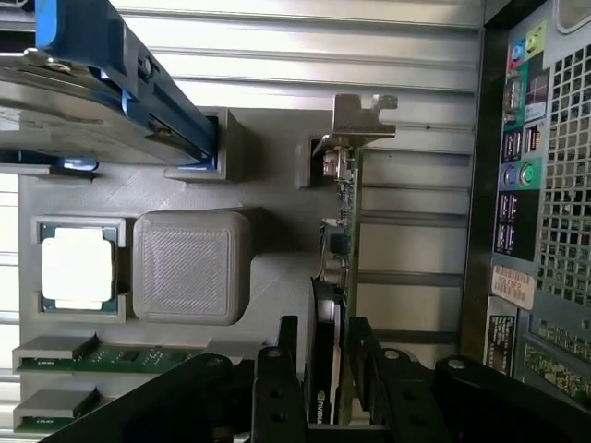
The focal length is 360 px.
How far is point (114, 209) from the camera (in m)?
0.23
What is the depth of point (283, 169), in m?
0.23
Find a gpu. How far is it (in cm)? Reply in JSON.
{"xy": [339, 240], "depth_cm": 16.0}
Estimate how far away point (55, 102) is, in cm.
9.9
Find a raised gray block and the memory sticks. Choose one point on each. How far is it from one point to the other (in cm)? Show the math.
Raised gray block: pixel (189, 268), depth ≈ 9.0 cm
Memory sticks: pixel (138, 358), depth ≈ 22.2 cm
Gap in the image plane ≈ 10.0 cm
Depth gap = 22.2 - 9.0 = 13.2 cm
Straight-line distance = √(gap in the image plane² + depth gap²) = √(10.0² + 13.2²) = 16.6 cm
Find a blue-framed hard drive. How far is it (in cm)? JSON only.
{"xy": [83, 101], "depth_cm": 9.7}
